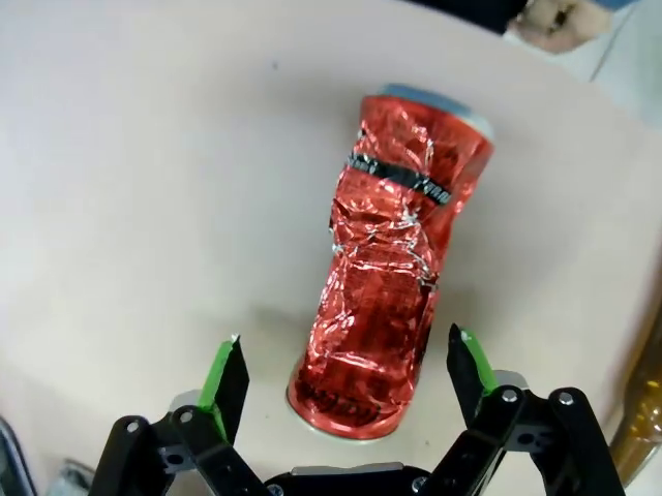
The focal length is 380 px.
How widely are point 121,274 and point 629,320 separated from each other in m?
0.24

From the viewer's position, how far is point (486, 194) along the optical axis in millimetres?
139

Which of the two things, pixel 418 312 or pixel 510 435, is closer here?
pixel 510 435

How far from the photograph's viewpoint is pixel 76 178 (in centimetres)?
15.9

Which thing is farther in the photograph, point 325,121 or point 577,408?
point 325,121

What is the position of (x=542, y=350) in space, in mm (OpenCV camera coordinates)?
(98, 41, 147)

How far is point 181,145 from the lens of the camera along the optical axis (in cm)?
14.4

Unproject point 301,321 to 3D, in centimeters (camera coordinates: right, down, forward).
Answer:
(-1.0, 2.6, 15.5)

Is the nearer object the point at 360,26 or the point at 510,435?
the point at 510,435

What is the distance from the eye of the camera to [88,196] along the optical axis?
0.16 m

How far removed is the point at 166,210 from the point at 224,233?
0.098ft

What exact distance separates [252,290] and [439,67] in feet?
0.38

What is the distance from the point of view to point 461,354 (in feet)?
0.41

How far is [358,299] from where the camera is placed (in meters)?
0.12

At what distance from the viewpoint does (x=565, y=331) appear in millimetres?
143

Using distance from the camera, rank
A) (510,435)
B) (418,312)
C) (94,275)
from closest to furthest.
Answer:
(510,435)
(418,312)
(94,275)

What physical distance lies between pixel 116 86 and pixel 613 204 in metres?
0.23

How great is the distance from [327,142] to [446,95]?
49mm

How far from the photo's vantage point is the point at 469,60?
4.90 inches

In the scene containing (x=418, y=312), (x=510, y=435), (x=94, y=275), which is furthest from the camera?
(x=94, y=275)

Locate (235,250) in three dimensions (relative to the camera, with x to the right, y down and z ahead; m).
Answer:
(-0.036, -0.003, 0.151)

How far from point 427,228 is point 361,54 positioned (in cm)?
7.1

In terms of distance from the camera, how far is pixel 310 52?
0.13 m
